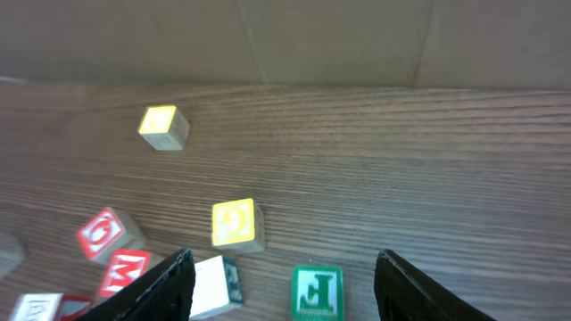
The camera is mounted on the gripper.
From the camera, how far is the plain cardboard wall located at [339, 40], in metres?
0.240 metres
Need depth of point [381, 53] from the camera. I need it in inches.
9.5 inches
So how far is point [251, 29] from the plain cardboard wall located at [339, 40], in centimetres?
7.7 centimetres
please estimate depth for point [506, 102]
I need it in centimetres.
23.7 centimetres
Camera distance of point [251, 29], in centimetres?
25.2 centimetres
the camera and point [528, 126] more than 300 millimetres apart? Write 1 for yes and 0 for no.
0
